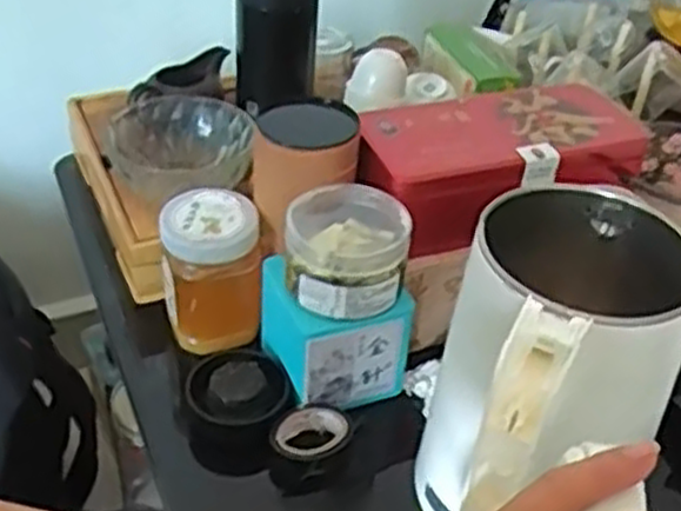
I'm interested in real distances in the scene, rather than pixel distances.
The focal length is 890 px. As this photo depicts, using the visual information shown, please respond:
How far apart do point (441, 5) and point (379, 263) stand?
74.2cm

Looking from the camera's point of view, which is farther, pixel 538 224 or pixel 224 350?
pixel 224 350

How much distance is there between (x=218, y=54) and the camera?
0.822 meters

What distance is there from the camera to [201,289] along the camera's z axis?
69.9 cm

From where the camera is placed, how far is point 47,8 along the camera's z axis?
0.940 metres

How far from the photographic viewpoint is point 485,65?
0.911m

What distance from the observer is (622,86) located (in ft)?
2.883

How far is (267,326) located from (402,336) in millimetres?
114

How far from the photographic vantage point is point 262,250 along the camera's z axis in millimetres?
655

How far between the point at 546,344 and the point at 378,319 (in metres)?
0.182

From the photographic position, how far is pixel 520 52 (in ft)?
2.981

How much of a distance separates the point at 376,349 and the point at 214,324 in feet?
0.527

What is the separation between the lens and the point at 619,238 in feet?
1.702

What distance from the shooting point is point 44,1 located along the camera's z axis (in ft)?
3.020

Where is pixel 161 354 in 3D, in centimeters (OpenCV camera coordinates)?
(-14.9, 8.3, 74.6)

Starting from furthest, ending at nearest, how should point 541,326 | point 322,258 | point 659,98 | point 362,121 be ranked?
point 659,98
point 362,121
point 322,258
point 541,326

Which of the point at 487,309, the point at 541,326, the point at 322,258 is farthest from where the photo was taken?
the point at 322,258

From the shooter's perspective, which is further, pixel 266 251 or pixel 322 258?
pixel 266 251

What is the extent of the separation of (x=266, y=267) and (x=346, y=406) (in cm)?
11.5

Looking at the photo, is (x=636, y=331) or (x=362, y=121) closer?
(x=636, y=331)

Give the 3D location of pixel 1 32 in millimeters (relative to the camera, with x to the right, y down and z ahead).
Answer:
(-367, -242, 971)

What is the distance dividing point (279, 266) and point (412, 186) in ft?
0.365

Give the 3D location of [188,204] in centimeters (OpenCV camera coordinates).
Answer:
(-10.9, -3.7, 64.3)
